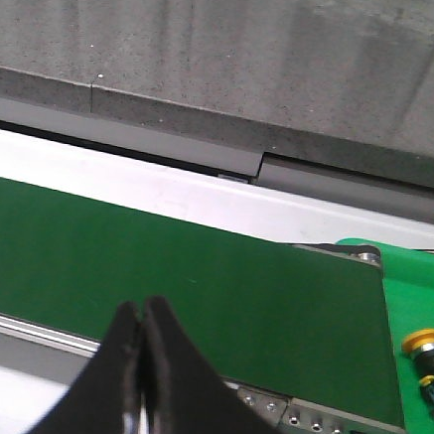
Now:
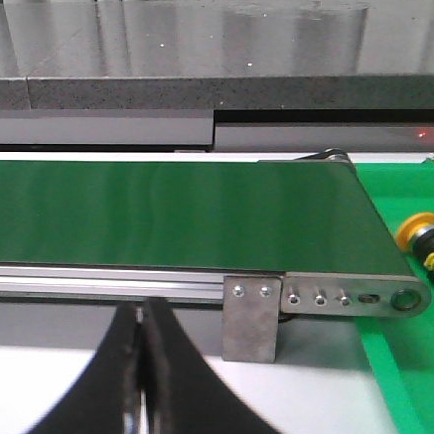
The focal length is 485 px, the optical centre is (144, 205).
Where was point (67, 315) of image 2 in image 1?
hidden
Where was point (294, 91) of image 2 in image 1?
[347, 153]
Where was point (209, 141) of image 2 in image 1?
[253, 173]
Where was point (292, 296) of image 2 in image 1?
[293, 418]
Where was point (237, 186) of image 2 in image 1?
[269, 274]
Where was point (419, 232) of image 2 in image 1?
[424, 347]
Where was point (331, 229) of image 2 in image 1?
[343, 352]
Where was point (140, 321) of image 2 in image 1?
on the gripper
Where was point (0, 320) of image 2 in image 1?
[40, 348]
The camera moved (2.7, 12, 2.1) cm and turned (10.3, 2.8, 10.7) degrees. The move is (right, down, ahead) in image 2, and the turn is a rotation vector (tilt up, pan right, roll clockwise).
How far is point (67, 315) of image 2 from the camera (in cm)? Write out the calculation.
In image 1: hidden, so can't triangulate
Depth by eye ~ 34.6 cm
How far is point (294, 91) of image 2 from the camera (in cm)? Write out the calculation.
In image 1: (347, 153)
Lens distortion: small
Without the rotation = (347, 153) rotated by (-10.3, -2.8, -10.7) degrees = (313, 206)
Shift in y = 206 - 91 = 115 px
Pixels from centre = 206 - 205 = 1 px
Depth = (focal length * move down - pixels from centre * move ahead) / shift = (485 * 12 - 1 * 2.1) / 115 = (5820 - 2.1) / 115 = 5817.9 / 115 = 50.6 cm
